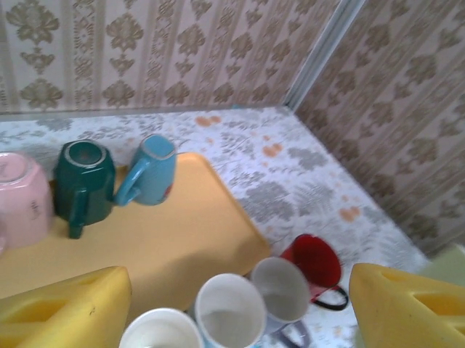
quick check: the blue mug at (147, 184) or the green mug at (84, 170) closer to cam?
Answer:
Between the green mug at (84, 170) and the blue mug at (147, 184), the nearer to the camera turns out to be the green mug.
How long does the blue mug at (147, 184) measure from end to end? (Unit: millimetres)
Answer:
A ruler laid along the blue mug at (147, 184) would read about 116 mm.
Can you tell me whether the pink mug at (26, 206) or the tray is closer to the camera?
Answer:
Looking at the pink mug at (26, 206) and the tray, what sits nearer the lens is the pink mug.
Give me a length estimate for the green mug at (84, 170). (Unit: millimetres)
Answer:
End to end, the green mug at (84, 170) spans about 123 mm.
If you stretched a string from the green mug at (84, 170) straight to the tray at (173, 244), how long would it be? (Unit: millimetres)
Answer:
A string stretched from the green mug at (84, 170) to the tray at (173, 244) would measure 178 mm.
